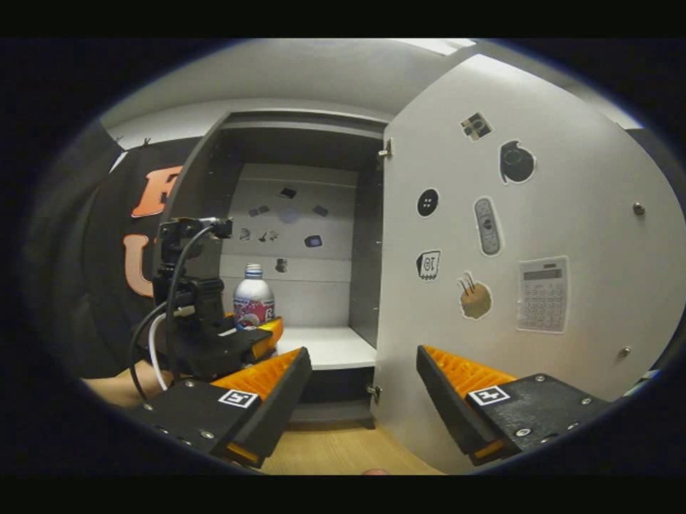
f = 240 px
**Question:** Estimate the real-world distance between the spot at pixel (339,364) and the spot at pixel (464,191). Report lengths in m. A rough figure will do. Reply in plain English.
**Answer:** Roughly 0.38 meters.

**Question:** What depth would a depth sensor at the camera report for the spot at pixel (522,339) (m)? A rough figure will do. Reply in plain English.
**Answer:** Somewhere near 0.12 meters.

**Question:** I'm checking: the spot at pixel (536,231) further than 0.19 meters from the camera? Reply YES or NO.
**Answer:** NO

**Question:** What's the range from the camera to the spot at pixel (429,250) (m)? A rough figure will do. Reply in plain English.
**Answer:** Depth: 0.26 meters.

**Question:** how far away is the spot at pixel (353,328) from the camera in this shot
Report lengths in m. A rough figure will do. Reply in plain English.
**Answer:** The depth is 0.61 meters.

